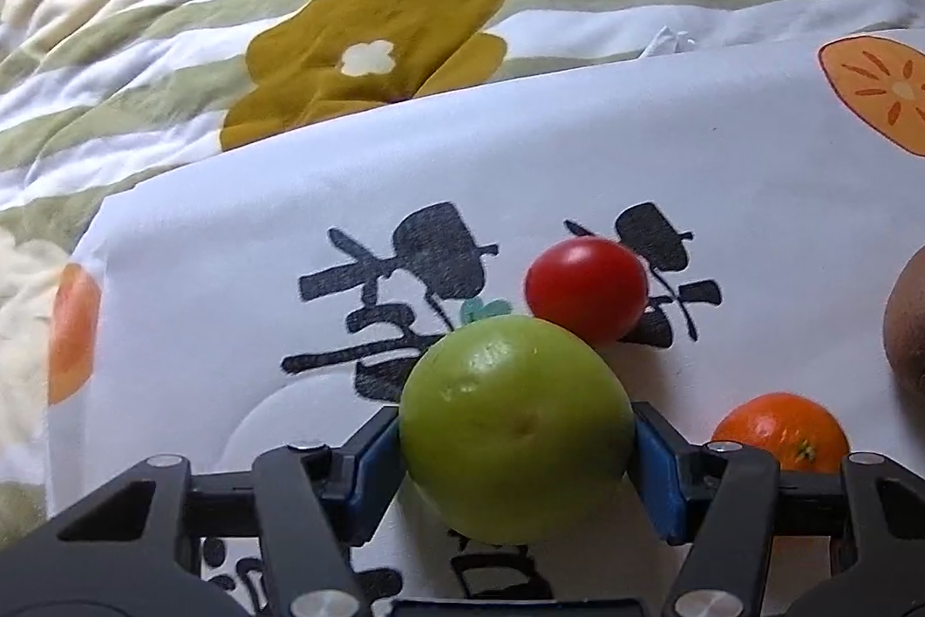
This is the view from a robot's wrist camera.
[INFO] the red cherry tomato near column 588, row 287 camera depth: 17 cm
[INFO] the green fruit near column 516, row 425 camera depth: 12 cm
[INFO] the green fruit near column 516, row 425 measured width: 4 cm
